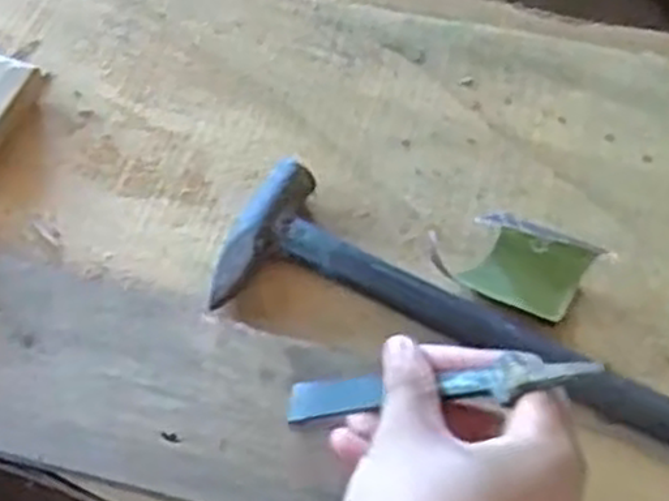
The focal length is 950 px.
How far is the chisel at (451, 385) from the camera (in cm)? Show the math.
Endpoints: (288, 397), (603, 371)
True size ≈ 13.1 cm
Size in the image = √((603 - 288)² + (397 - 371)²) = 316 px
Depth = focal length × true size / size in the image = 950 × 13.1 / 316 = 39.4 cm
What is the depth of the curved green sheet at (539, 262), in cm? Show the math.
Endpoints: (478, 221), (591, 265)
True size ≈ 6.5 cm
Size in the image = √((591 - 478)² + (265 - 221)²) = 121 px
Depth = focal length × true size / size in the image = 950 × 6.5 / 121 = 51.0 cm
